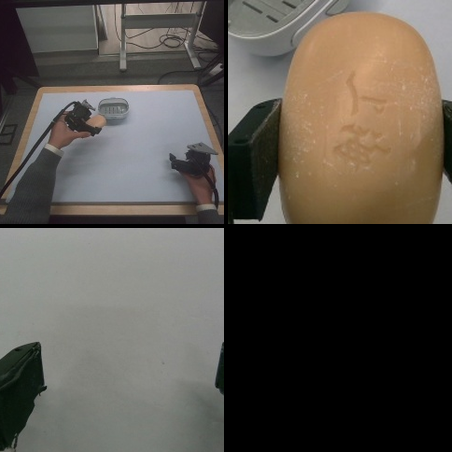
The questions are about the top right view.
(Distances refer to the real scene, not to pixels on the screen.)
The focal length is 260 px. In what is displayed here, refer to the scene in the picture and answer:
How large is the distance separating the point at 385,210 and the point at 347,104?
32mm

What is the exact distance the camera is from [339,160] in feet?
0.24

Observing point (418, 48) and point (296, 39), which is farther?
point (296, 39)

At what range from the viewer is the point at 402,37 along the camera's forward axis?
86 millimetres

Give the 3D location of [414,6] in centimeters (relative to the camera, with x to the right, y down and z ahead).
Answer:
(6.7, -9.5, 23.6)

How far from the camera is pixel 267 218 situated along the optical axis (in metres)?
0.18

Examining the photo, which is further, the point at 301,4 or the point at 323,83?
the point at 301,4

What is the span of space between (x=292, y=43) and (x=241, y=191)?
138 millimetres

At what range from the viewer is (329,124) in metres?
0.07

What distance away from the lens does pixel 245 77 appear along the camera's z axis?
0.22m

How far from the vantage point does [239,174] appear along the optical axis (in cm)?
7.0

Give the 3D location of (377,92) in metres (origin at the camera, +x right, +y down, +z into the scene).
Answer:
(0.011, -0.006, 0.077)

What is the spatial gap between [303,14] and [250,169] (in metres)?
0.14

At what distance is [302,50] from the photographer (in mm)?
90

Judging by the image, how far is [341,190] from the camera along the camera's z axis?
71mm

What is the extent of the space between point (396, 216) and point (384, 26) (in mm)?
60

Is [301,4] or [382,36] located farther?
[301,4]

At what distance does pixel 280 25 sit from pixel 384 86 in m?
0.13

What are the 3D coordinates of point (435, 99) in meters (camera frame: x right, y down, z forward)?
(0.032, -0.004, 0.086)

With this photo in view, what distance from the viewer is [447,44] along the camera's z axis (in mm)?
223
